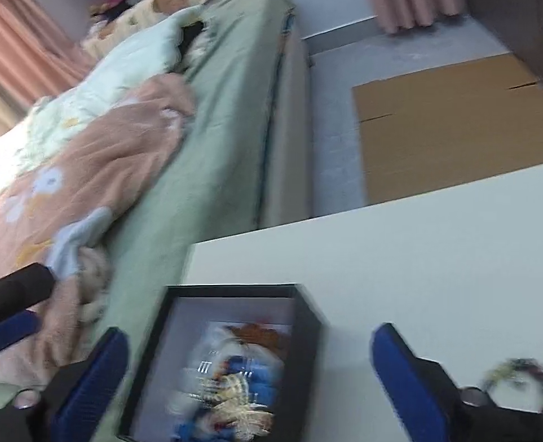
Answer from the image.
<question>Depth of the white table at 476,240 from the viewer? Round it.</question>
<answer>It's about 22 cm away.</answer>
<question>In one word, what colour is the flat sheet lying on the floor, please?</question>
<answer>Brown</answer>
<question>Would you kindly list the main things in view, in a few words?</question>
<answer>Bed, blanket, white table, box of small items, cardboard, curtain</answer>
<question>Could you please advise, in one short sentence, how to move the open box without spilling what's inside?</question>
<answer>Keep it level and upright, holding it firmly by its sides.</answer>
